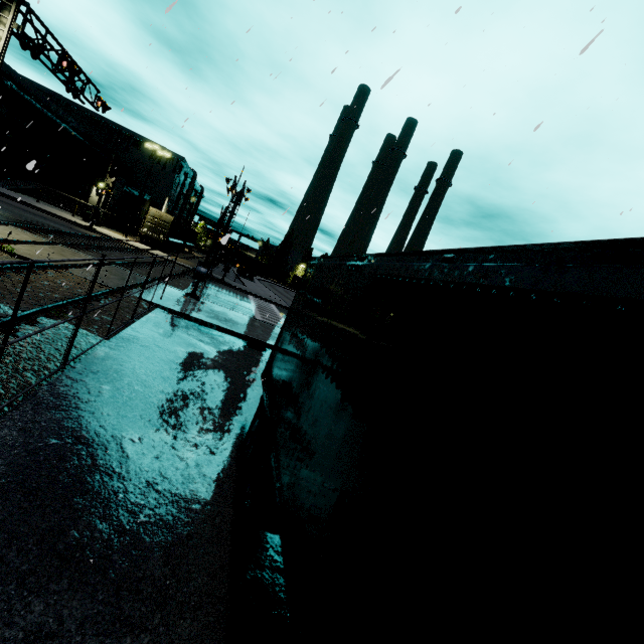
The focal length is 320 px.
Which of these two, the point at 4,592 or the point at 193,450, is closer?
the point at 4,592

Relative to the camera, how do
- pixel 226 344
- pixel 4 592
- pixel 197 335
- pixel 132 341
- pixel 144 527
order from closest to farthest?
pixel 4 592
pixel 144 527
pixel 132 341
pixel 197 335
pixel 226 344

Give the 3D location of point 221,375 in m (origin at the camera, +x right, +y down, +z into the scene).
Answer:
(-2.95, 1.59, 9.49)

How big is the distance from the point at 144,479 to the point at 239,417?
3.01m

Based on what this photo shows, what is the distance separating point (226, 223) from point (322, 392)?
32806 millimetres

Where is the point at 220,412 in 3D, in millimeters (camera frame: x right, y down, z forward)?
(-2311, 2058, 7359)

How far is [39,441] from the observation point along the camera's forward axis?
4020 mm

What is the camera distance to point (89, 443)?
4438 mm

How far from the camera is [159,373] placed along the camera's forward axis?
7.57m

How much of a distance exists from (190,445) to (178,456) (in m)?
0.42

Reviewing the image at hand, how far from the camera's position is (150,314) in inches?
447

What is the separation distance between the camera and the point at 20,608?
2.59 m

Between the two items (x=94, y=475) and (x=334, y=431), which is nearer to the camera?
(x=334, y=431)

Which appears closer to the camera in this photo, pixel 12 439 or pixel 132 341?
pixel 12 439

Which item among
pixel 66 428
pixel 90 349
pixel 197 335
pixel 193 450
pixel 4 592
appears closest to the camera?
pixel 4 592

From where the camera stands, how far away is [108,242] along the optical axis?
26.1 m

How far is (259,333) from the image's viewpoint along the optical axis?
15203mm

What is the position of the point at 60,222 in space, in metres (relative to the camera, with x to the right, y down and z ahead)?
(-21.19, -8.04, 26.12)

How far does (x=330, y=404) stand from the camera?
3.11 meters

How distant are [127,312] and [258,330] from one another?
253 inches

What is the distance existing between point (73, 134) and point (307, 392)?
5531cm

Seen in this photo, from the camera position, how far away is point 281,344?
645cm

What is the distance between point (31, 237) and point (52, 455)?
1557cm
